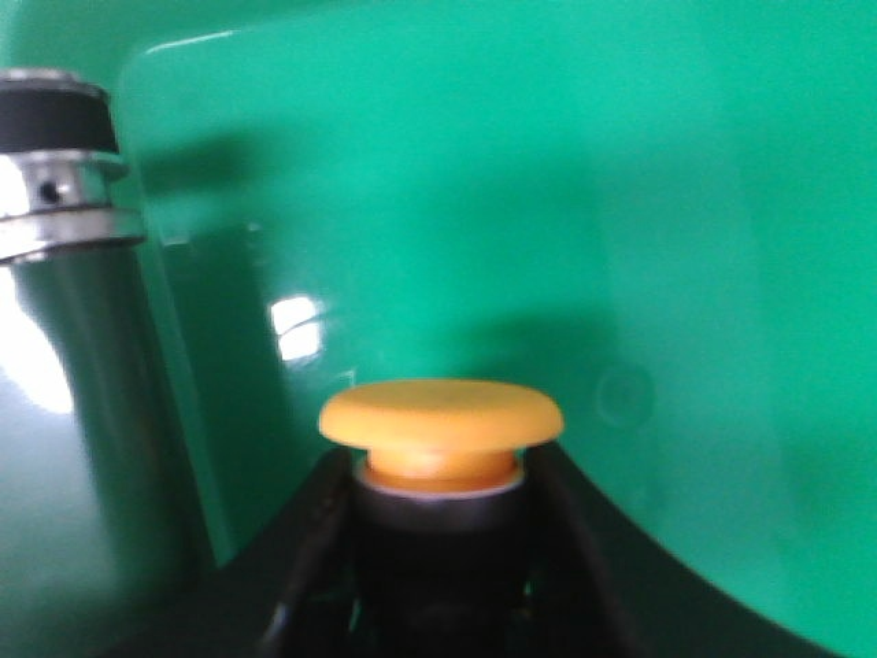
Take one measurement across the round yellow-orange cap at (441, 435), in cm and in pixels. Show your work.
True size ≈ 3.5 cm
Opposite edges: (324, 435), (557, 435)
Size in pixels = 557 - 324 = 233 px
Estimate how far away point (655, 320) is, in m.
0.176
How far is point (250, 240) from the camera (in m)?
0.168
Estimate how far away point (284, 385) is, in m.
0.169
